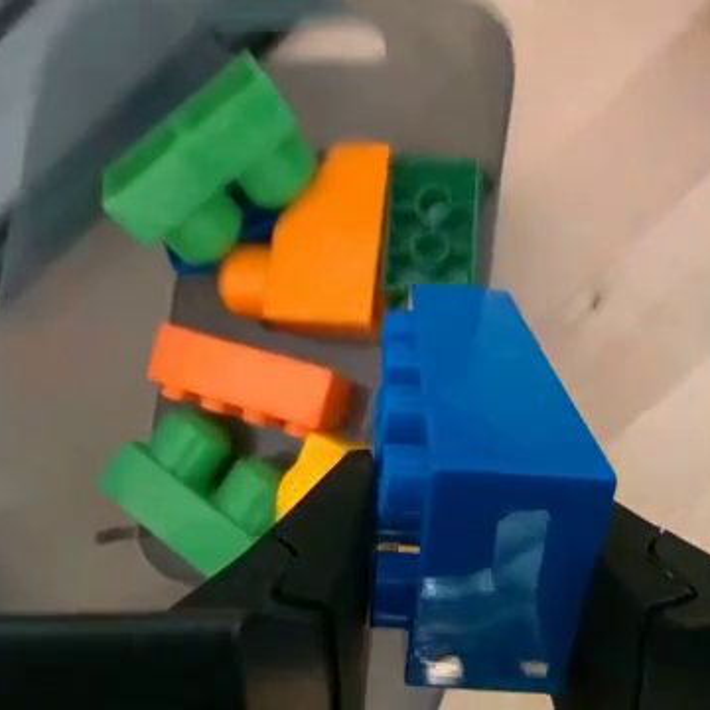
Operator: From the camera's view, would pushing the blue block located at column 497, row 484 on its right side make it slide toward the orange block located at column 243, row 381?
Robot: yes
Operator: If air were blown at the orange block located at column 243, row 381 from the photo's middle outward, which way would the orange block located at column 243, row 381 be pushed, right or left?
Robot: left
Operator: Would the blue block located at column 497, row 484 be cut away before the middle if you cropped the photo bit by bit from its right side?
Robot: yes
Operator: If the image is revealed gradually from the bottom up, which of the green block located at column 436, row 184 or the orange block located at column 243, row 381 appears last?
Robot: the green block
